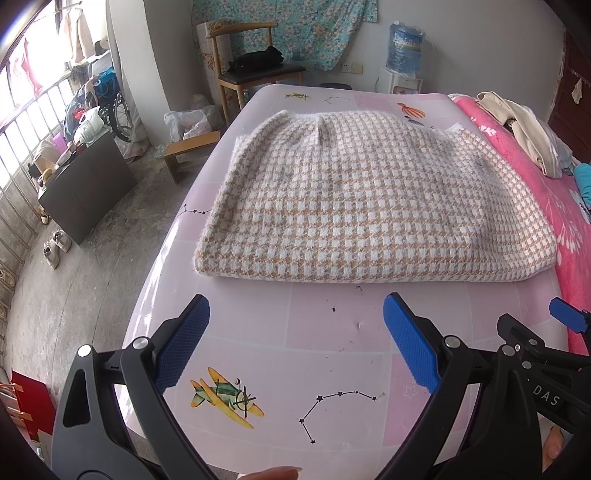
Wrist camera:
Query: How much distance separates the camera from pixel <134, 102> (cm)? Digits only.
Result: 109.9
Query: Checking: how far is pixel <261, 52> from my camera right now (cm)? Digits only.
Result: 92.6
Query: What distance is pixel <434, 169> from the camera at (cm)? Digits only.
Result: 23.1
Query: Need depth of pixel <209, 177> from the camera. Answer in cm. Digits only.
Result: 31.8
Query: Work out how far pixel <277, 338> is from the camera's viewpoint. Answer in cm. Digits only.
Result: 19.0
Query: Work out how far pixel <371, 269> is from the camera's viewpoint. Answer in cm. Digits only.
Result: 19.1
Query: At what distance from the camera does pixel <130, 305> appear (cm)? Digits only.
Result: 68.7
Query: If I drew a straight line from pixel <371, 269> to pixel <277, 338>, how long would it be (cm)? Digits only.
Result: 10.4
